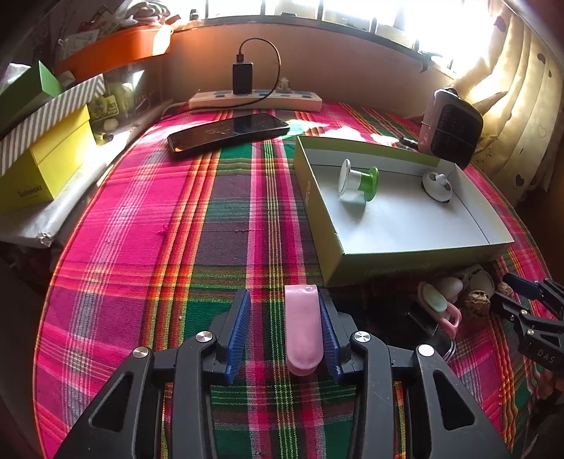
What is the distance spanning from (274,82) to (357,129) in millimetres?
269

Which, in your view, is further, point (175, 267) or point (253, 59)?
point (253, 59)

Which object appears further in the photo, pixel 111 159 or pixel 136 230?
pixel 111 159

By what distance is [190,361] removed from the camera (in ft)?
0.203

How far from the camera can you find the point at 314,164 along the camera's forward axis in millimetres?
222

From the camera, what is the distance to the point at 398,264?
0.402 ft

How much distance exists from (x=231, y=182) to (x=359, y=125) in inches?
11.37

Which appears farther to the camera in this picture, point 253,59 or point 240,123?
point 253,59

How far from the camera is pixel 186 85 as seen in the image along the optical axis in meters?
0.416

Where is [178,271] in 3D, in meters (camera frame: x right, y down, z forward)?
(-0.070, 0.021, 0.134)

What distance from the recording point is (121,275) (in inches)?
4.94

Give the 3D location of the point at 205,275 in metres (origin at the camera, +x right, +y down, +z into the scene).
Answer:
(-0.050, 0.023, 0.135)

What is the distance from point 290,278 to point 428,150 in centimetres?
32.3

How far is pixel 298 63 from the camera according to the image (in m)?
0.399

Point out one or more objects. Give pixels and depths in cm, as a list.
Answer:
- pink clip (303, 332): 9.5 cm
- phone (229, 132): 24.5 cm

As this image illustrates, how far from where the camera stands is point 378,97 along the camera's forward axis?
45.2 centimetres

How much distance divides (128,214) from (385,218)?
235 mm
